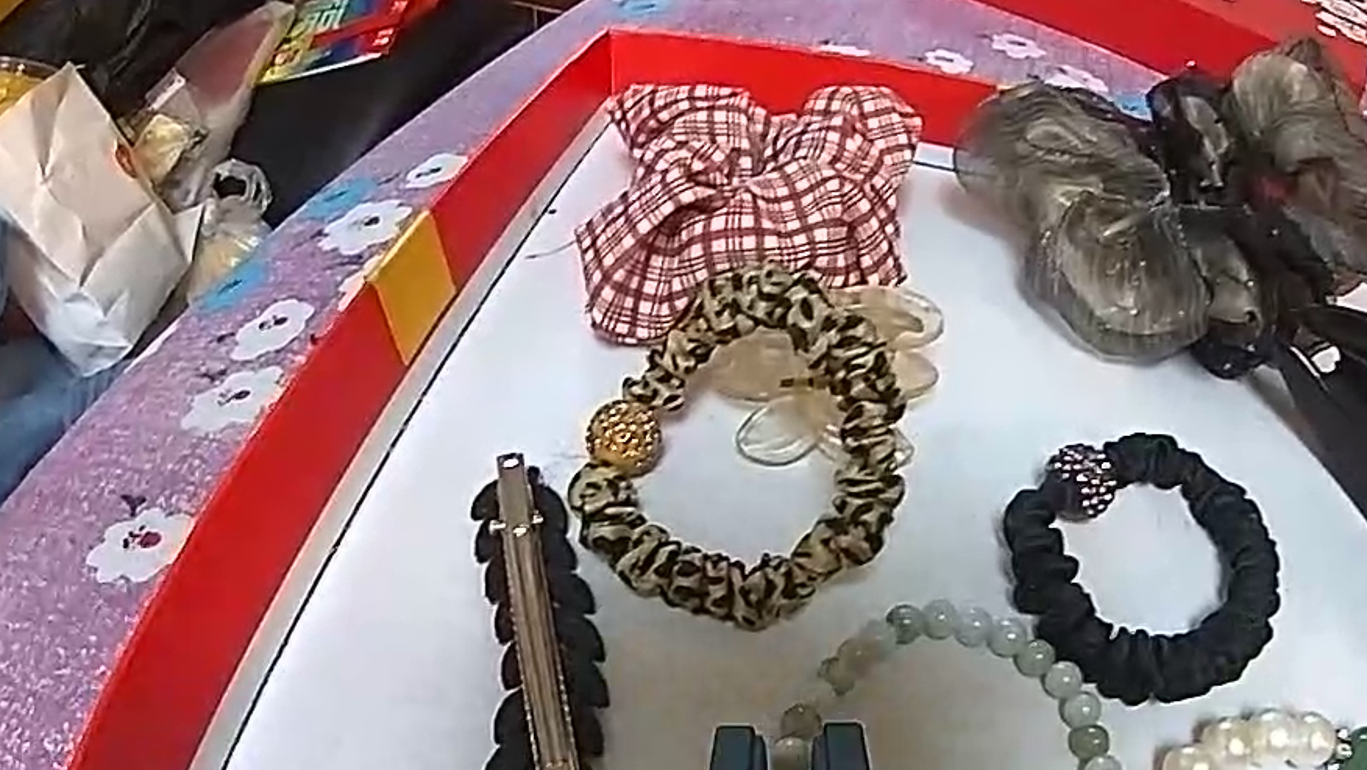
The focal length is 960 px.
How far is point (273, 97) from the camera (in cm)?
76.8
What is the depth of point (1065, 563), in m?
0.156
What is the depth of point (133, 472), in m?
0.158
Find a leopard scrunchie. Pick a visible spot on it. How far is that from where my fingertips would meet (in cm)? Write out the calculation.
Where the fingertips would meet: pixel (789, 756), depth: about 13.1 cm
Leopard scrunchie: pixel (837, 345), depth: about 14.5 cm
Ahead = object depth - fingertip depth = 14.5 - 13.1 = 1.4 cm
Right of the fingertips: about 0.7 cm
Down from the fingertips: about -5.9 cm
Distance = sqrt(ahead^2 + right^2 + down^2) = sqrt(1.4^2 + 0.7^2 + (-5.9)^2) = 6.1 cm
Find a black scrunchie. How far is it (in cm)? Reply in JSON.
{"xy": [1122, 663], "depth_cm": 14.7}
